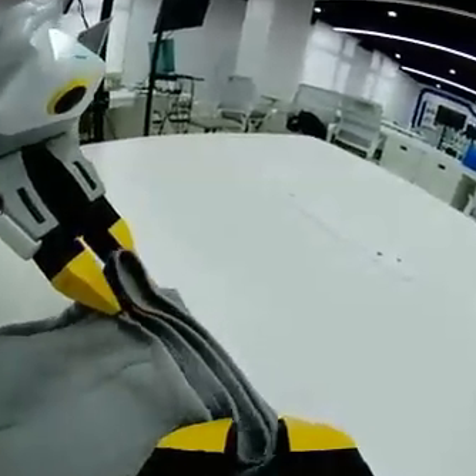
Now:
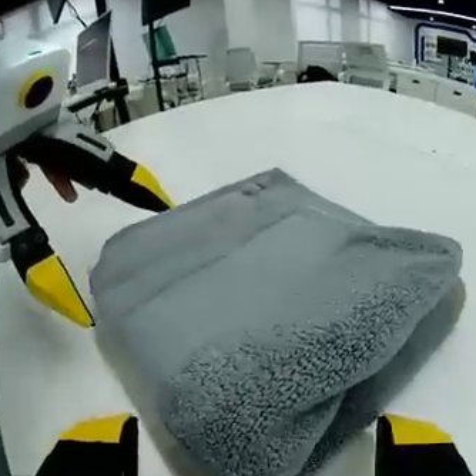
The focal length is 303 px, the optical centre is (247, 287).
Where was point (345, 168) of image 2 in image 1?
[269, 272]
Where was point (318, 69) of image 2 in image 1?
[310, 115]
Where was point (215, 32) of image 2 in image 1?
[223, 55]
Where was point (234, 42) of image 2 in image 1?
[240, 69]
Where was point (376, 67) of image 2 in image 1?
[369, 126]
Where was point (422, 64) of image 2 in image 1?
[416, 129]
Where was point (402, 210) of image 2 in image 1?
[308, 342]
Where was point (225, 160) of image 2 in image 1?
[154, 232]
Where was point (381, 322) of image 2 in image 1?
out of view
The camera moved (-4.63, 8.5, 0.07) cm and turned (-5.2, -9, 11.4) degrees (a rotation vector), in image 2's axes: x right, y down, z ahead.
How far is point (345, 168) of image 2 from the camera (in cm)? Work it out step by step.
Match in image 1: (269, 272)
Lens distortion: too large to triangulate
Depth by eye ≈ 33.1 cm
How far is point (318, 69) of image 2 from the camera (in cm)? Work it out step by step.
Match in image 1: (310, 115)
Lens distortion: too large to triangulate
Depth by eye ≈ 213.6 cm
